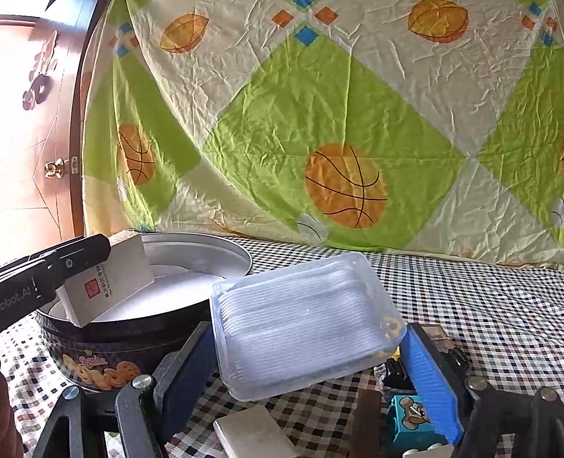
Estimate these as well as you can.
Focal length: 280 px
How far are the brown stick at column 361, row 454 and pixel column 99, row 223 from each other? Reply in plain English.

Straight line: 84.4 cm.

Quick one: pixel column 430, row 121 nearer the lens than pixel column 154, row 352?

No.

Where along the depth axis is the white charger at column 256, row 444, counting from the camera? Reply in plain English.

It's roughly 11.8 cm from the lens.

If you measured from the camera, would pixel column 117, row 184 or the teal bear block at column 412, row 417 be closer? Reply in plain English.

It looks like the teal bear block at column 412, row 417 is nearer.

